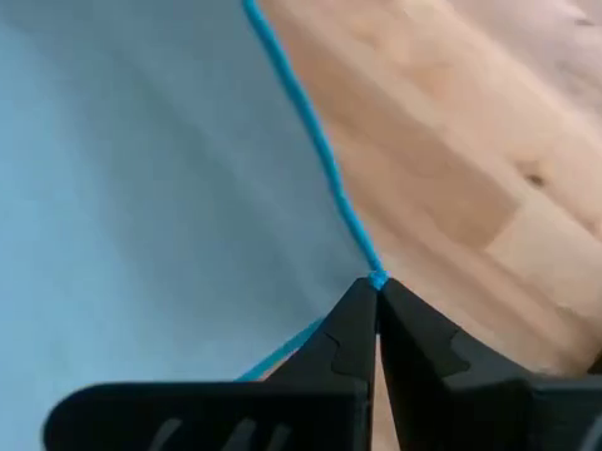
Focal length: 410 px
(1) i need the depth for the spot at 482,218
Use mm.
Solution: 211 mm.
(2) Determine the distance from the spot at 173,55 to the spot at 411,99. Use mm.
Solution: 127 mm.
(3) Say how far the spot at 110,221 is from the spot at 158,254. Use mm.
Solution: 30 mm.
